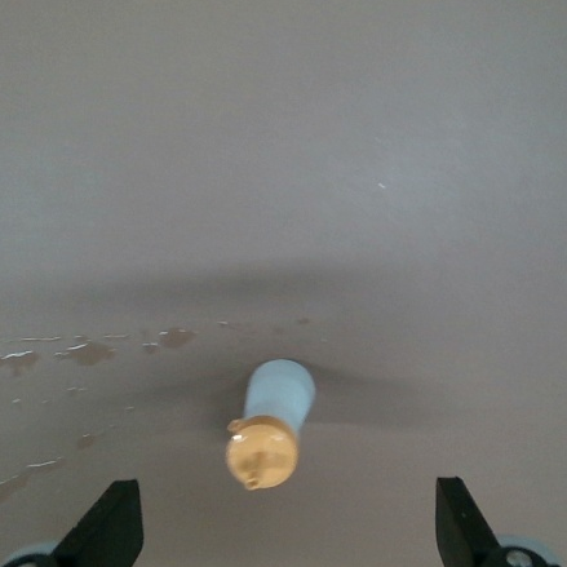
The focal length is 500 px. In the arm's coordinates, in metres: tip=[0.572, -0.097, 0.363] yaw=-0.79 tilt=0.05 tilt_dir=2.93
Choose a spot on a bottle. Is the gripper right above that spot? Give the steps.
Bottle: pixel (270, 424)
Going straight down, the gripper lands at: (325, 309)
Offset right in the picture: about -0.038 m
Offset up in the picture: about -0.065 m
Picture right, in the arm's axes = (cos(yaw), sin(yaw)) = (cos(-0.79), sin(-0.79)) = (0.704, -0.710)
Picture up, in the arm's axes = (-sin(yaw), cos(yaw)) = (0.710, 0.704)
Move = offset right * picture right + offset up * picture up = -0.038 * (0.704, -0.710) + (-0.065) * (0.710, 0.704) = (-0.073, -0.019) m
New position = tip + move = (0.572, -0.097) + (-0.073, -0.019) = (0.499, -0.116) m
Distance to move = sqrt((-0.073)^2 + (-0.019)^2) = 0.075 m
Lined up (within 0.02 m)? 0.075 >= 0.02, so no
